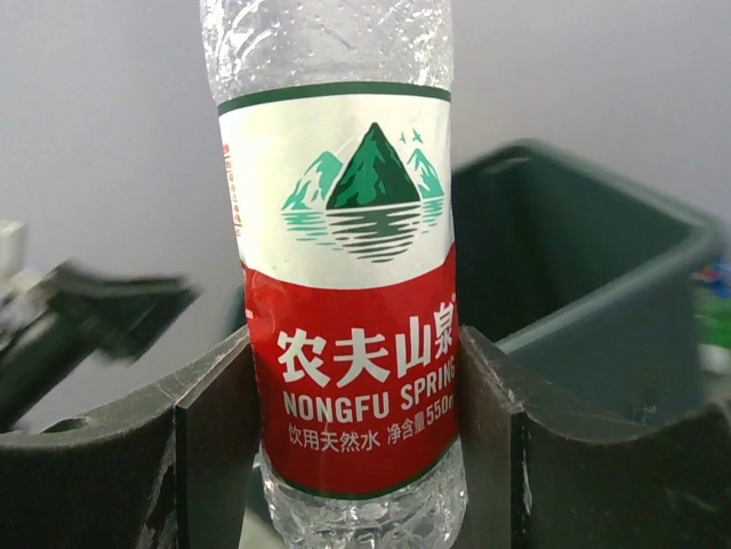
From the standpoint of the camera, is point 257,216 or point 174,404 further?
point 257,216

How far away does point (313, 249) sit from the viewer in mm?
105

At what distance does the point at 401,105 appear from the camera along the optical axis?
102 mm

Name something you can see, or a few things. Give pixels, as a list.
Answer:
- upright clear plastic bottle [347,320]

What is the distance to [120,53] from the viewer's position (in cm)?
81.1

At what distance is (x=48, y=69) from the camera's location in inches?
29.93

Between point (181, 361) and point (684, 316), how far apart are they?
0.835 metres

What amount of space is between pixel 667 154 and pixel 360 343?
688 millimetres

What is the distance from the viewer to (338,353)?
109 millimetres

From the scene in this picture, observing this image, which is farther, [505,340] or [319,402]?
[505,340]

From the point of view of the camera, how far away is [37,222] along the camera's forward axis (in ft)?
2.497

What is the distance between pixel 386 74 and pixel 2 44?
871 mm

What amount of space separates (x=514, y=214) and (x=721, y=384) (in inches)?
12.43

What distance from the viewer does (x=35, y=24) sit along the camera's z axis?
2.455 ft

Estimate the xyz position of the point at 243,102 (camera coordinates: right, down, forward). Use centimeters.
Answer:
(-2.5, -3.6, 10.4)

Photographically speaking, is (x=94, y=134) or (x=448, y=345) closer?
(x=448, y=345)

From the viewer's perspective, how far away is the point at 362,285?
0.347 ft

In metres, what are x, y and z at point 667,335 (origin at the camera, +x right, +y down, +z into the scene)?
(0.159, 0.032, 0.253)
